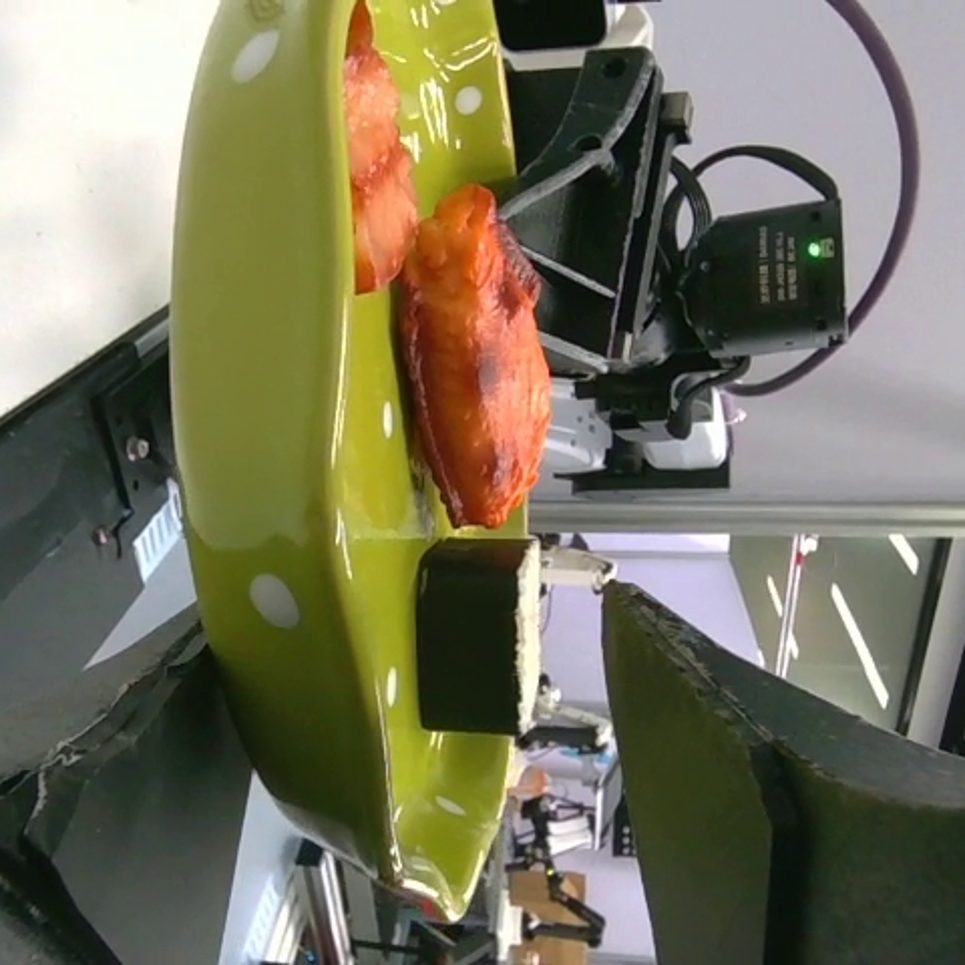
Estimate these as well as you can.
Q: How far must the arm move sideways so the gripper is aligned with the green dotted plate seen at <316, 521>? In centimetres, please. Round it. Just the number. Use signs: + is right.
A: -1
